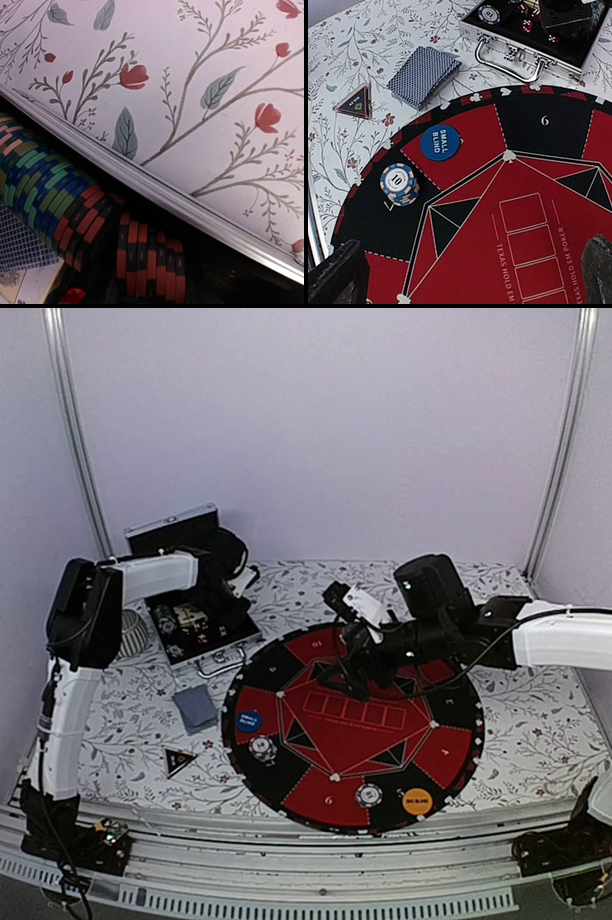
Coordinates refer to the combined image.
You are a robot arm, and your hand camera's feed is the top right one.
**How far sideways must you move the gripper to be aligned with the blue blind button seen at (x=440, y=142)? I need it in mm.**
38 millimetres left.

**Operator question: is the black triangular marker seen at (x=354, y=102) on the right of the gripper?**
No.

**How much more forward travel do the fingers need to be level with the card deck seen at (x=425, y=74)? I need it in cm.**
27.9 centimetres.

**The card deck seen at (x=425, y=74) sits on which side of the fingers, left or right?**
Left.

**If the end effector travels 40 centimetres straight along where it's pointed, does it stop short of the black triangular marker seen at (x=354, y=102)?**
No.

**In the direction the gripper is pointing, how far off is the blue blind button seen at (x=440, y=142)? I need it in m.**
0.211 metres.

